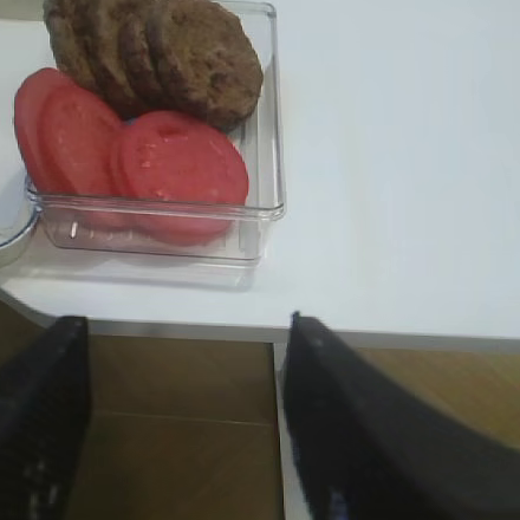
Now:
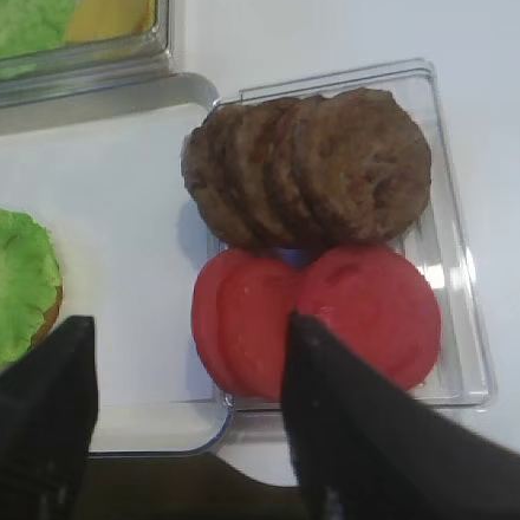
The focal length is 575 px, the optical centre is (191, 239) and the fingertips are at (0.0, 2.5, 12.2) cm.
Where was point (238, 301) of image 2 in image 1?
[63, 109]
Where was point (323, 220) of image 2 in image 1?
[163, 75]
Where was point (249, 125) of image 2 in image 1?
out of view
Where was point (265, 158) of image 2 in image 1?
[123, 20]
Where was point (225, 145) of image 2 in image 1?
[89, 2]
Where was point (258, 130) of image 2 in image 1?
out of view
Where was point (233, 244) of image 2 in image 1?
[73, 80]
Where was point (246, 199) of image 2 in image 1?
[98, 42]
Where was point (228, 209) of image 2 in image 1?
[78, 49]
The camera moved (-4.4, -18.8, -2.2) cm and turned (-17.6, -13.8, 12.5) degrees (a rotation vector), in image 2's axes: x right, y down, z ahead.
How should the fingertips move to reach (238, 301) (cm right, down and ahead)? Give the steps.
Same point in image 1: (63, 109)
Lens distortion: small
Corrected for the turn = (63, 109) rotated by (17.6, 13.8, -12.5) degrees = (149, -69)
Disparity in y = -69 - 301 = -370 px
Pixels from centre = -69 - 239 = -308 px
Depth = (focal length * move down - pixels from centre * move ahead) / disparity = (575 * (-18.8) - (-308) * (-2.2)) / (-370) = (-10810 - 677.6) / (-370) = -11487.6 / (-370) = 31.0 cm
Right of the camera = (x - centre x) * depth / focal length = (238 - 191) * 31.0 / 575 = 2.5 cm
Down from the camera = (y - centre y) * depth / focal length = (301 - 239) * 31.0 / 575 = 3.3 cm
Offset = (right, down, depth) - fingertips = (2.5, 3.3, 31.0) - (0.0, 2.5, 12.2) = (2.5, 0.8, 18.8) cm
Between the fingers? no
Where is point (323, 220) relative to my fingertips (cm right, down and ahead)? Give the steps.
Same point in image 1: (163, 75)
Lens distortion: small
Corrected for the turn = (163, 75) rotated by (17.6, 13.8, -12.5) degrees = (247, -148)
Disparity in y = -148 - 220 = -368 px
Pixels from centre = -148 - 239 = -387 px
Depth = (focal length * move down - pixels from centre * move ahead) / disparity = (575 * (-18.8) - (-387) * (-2.2)) / (-368) = (-10810 - 851.4) / (-368) = -11661.4 / (-368) = 31.7 cm
Right of the camera = (x - centre x) * depth / focal length = (323 - 191) * 31.7 / 575 = 7.3 cm
Down from the camera = (y - centre y) * depth / focal length = (220 - 239) * 31.7 / 575 = -1.0 cm
Offset = (right, down, depth) - fingertips = (7.3, -1.0, 31.7) - (0.0, 2.5, 12.2) = (7.3, -3.5, 19.5) cm
Between the fingers? no
